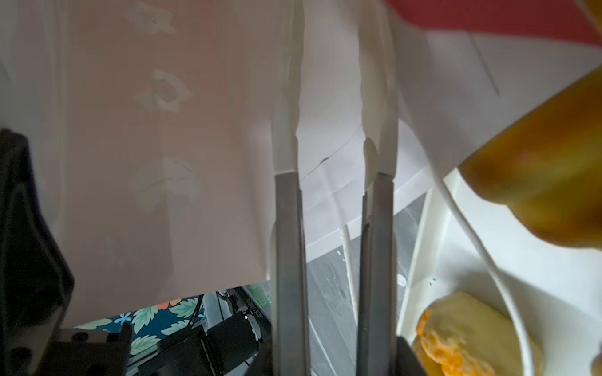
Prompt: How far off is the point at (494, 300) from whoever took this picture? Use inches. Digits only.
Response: 5.7

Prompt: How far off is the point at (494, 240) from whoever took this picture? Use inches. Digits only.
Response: 5.4

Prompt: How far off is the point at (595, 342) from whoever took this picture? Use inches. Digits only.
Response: 4.5

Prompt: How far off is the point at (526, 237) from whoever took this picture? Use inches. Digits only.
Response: 4.9

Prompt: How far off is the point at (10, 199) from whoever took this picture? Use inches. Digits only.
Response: 3.5

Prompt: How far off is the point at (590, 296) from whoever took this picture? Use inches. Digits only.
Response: 4.4

